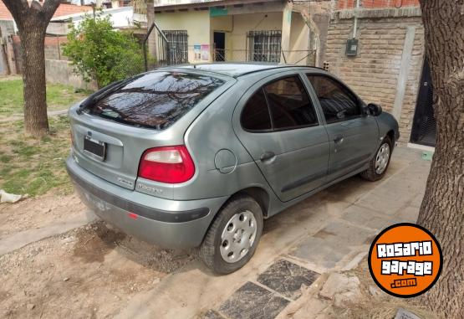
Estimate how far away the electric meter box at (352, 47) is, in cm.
686.7
